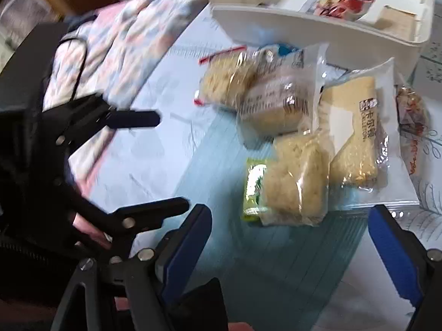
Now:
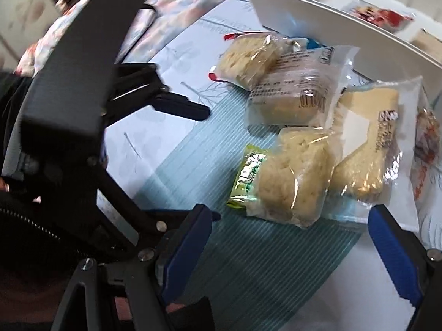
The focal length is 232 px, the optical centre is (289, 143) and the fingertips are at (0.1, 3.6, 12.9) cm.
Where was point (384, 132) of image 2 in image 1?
[368, 121]
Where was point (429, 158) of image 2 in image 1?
[418, 131]
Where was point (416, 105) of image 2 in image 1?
[393, 86]
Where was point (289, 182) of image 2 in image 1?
[292, 187]
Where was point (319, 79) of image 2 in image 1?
[296, 84]
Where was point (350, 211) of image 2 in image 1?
[354, 200]
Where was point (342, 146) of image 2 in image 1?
[333, 142]
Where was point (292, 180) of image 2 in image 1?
[294, 185]
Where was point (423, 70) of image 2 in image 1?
[393, 50]
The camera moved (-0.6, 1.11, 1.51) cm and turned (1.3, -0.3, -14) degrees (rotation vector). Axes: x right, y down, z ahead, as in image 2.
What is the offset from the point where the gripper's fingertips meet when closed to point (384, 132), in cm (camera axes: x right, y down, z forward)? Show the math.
Same point in image 1: (368, 121)
Lens distortion: small
With the camera's turn undone = (368, 121) rotated by (-1.3, 0.3, 14) degrees = (372, 146)
Shift in y = 146 - 132 = 14 px
Pixels from centre = 146 - 143 = 3 px
Depth = (focal length · move down - pixels from centre · move ahead) / shift = (232 · 1.11 - 3 · 1.51) / 14 = (257.52 - 4.53) / 14 = 252.99 / 14 = 18.1 cm
Right of the camera ≈ 7.8 cm
Down from the camera ≈ -0.9 cm
Offset = (right, down, depth) - fingertips = (7.8, -0.9, 18.1) - (0.1, 3.6, 12.9) = (7.7, -4.5, 5.2) cm
Between the fingers? no
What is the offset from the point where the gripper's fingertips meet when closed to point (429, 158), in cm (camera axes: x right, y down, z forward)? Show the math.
Same point in image 1: (418, 131)
Lens distortion: too large to triangulate
Estimated depth ≈ 22.4 cm
Right of the camera ≈ 15.4 cm
Down from the camera ≈ 1.6 cm
Offset = (right, down, depth) - fingertips = (15.4, 1.6, 22.4) - (0.1, 3.6, 12.9) = (15.3, -2.0, 9.5) cm
Between the fingers? no
